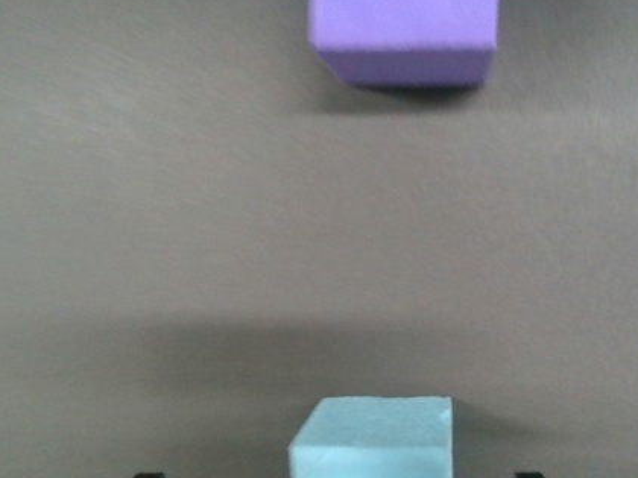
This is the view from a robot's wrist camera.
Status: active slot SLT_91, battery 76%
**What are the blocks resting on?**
A plain greyish-brown surface

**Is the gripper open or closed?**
The gripper looks open, with its two dark tips well apart.

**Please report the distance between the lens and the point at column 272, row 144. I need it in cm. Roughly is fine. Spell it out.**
twenty-seven centimetres

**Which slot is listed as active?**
The active slot is SLT_91.

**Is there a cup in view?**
No, there isn't

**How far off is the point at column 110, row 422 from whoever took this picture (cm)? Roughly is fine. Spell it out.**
twenty-nine centimetres

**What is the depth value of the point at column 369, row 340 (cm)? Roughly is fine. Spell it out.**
twenty-six centimetres

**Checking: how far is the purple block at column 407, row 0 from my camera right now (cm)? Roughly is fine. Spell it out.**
nineteen centimetres

